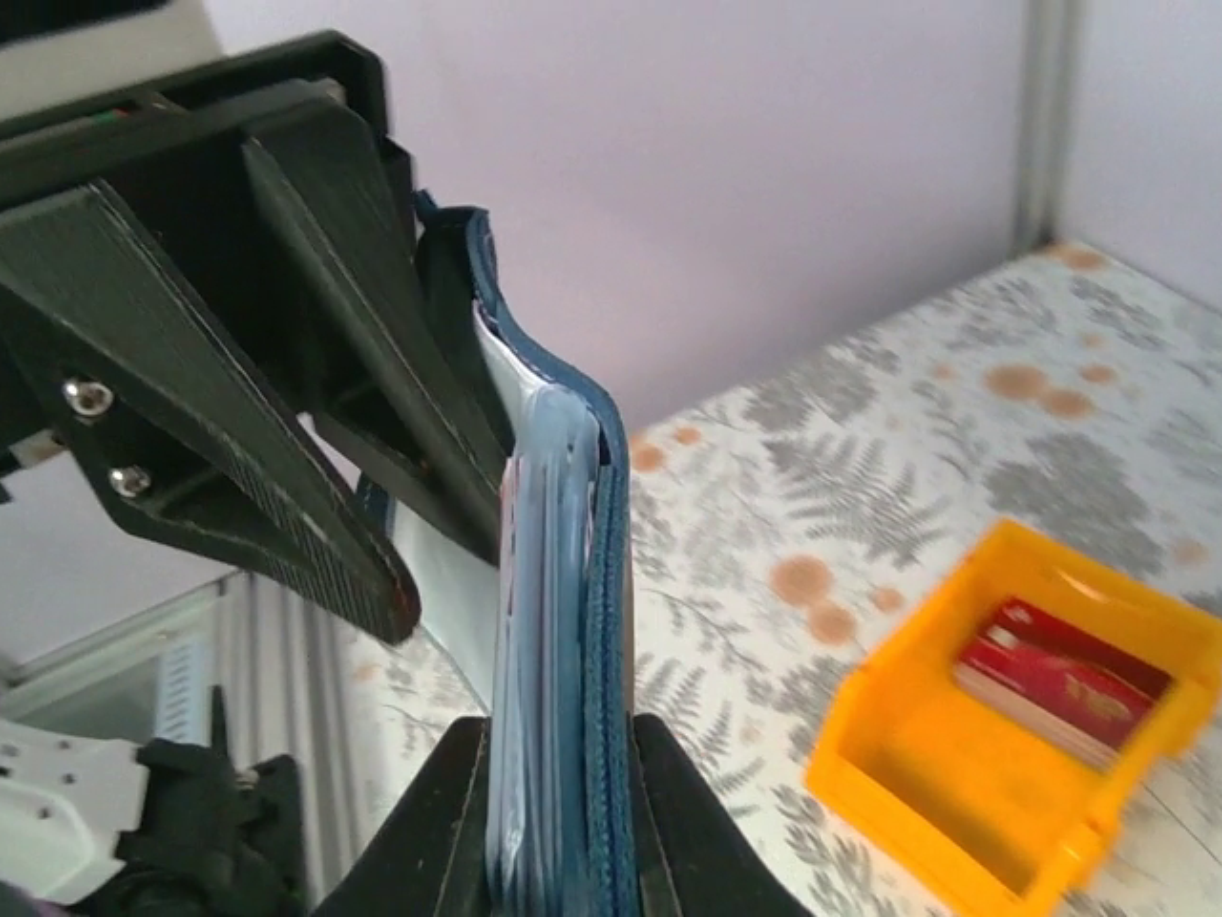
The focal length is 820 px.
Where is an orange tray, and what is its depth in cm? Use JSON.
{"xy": [972, 801], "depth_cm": 43.1}
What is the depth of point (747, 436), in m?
0.668
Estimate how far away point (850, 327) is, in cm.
75.7
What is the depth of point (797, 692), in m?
0.505
